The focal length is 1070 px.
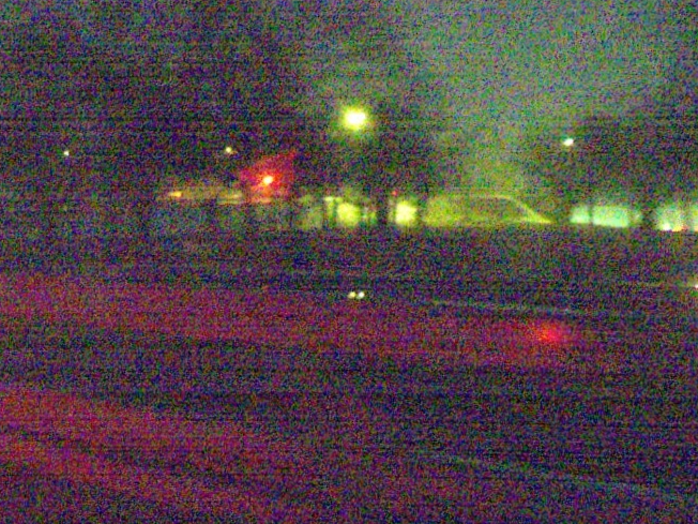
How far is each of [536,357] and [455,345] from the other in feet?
3.60

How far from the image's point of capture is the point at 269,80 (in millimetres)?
41137

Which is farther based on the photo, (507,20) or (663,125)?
(663,125)

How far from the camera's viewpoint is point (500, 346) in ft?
43.1

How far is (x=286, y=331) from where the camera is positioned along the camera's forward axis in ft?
46.9

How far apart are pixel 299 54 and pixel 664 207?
37.7m

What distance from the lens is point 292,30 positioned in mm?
39636

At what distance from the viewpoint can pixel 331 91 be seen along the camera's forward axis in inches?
1393

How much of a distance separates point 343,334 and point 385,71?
86.4ft

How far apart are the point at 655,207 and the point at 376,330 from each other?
194 ft

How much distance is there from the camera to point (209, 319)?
620 inches

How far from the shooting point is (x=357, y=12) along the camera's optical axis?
34.9m

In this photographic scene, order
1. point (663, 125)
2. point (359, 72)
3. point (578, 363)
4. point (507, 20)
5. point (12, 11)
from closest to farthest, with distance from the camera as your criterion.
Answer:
point (507, 20), point (578, 363), point (12, 11), point (359, 72), point (663, 125)

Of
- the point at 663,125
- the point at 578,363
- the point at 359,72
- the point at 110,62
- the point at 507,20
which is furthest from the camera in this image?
the point at 663,125

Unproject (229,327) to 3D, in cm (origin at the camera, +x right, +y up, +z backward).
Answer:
(-165, -87, -1463)

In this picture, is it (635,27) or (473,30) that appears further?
(635,27)

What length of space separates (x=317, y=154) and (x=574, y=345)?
22.5 metres

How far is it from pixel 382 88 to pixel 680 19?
29275 millimetres

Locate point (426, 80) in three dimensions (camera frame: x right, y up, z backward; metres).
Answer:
(2.77, 6.50, -40.00)

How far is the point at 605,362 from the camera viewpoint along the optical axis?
38.5 feet

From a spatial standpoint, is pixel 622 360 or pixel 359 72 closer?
pixel 622 360

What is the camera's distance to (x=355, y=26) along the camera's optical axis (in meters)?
37.9

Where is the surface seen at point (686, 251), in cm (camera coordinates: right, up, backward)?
(1417, 59, -4927)
